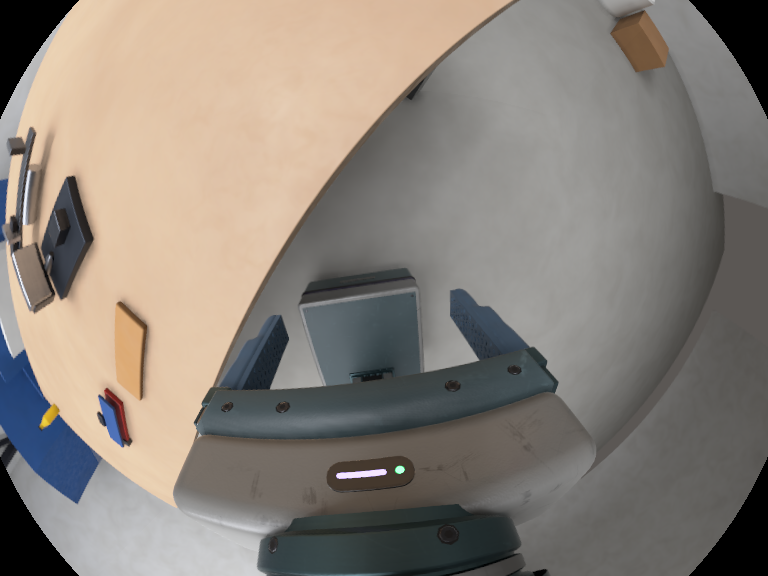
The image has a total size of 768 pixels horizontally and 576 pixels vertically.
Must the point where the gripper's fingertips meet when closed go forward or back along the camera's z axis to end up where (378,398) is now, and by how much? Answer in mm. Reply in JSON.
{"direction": "back", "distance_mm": 96}

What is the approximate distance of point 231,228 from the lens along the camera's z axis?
229 millimetres

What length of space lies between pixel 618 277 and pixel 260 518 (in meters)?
2.105

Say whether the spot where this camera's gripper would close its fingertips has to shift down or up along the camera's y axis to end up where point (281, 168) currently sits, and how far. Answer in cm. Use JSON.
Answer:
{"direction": "up", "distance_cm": 13.5}

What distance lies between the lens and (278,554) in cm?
2.4

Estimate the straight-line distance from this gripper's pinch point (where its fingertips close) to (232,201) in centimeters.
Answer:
19.0

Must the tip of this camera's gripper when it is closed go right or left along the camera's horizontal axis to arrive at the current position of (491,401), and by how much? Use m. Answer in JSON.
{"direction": "right", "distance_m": 0.040}

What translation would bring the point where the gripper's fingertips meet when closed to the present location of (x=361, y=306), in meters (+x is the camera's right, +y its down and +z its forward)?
(-0.066, 0.045, 0.698)

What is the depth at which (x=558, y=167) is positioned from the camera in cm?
96.4

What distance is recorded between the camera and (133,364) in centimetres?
26.3

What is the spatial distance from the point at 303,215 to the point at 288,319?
0.989 meters

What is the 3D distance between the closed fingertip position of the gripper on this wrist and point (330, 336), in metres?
0.769

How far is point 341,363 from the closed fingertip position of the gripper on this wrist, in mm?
841

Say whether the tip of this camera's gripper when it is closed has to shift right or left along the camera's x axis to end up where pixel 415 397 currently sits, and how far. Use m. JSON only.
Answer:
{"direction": "right", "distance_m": 0.020}

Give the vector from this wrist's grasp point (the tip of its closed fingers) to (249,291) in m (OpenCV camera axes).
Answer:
(-0.140, -0.014, 0.094)

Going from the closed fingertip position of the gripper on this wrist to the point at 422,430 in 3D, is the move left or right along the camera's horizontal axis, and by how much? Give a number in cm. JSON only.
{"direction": "right", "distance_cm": 2.1}

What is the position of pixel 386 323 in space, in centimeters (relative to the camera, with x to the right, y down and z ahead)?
(0.9, 12.6, 89.4)

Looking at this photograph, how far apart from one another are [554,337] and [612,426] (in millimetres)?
3194

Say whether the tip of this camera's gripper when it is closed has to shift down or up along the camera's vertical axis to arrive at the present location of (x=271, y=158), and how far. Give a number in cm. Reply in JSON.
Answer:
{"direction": "up", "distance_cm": 14.5}

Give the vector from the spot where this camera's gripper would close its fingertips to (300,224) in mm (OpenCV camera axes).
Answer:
(-79, -87, 96)
